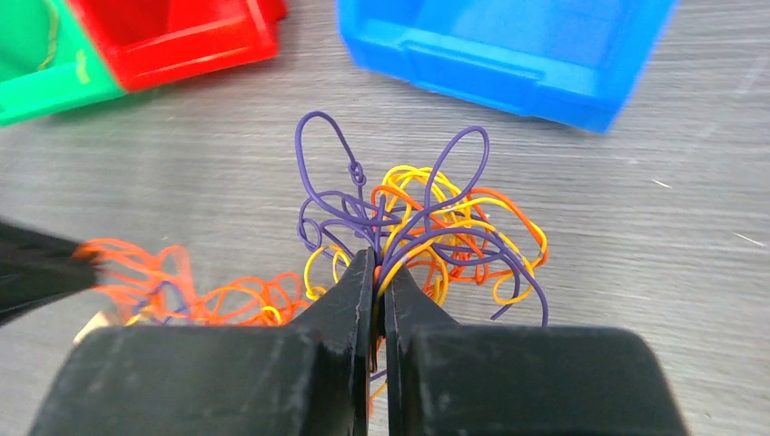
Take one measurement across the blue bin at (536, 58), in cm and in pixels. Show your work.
Real span ≈ 15.0 cm
Edges: (360, 66), (643, 66)
Apparent span = 643 − 360 = 283 px
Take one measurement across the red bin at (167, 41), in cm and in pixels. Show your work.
Real span ≈ 12.3 cm
Edges: (96, 45), (278, 45)
Apparent span = 278 − 96 = 182 px
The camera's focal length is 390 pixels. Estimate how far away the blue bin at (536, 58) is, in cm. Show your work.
Distance from the camera = focal length × real span ÷ apparent span = 390 × 15.0 ÷ 283 = 20.7 cm
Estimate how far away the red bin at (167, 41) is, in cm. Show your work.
Distance from the camera = focal length × real span ÷ apparent span = 390 × 12.3 ÷ 182 = 26.4 cm
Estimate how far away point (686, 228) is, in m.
0.205
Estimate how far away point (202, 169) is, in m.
0.284
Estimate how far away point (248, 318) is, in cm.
24.6
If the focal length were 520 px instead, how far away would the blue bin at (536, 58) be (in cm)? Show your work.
Distance from the camera = focal length × real span ÷ apparent span = 520 × 15.0 ÷ 283 = 27.6 cm
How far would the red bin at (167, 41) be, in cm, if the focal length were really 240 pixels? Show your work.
Distance from the camera = focal length × real span ÷ apparent span = 240 × 12.3 ÷ 182 = 16.2 cm
